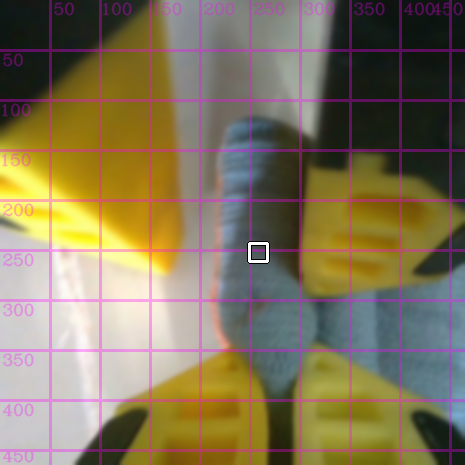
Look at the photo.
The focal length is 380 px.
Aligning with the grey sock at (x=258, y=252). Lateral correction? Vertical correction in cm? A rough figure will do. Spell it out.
left: zero centimetres, up: three centimetres
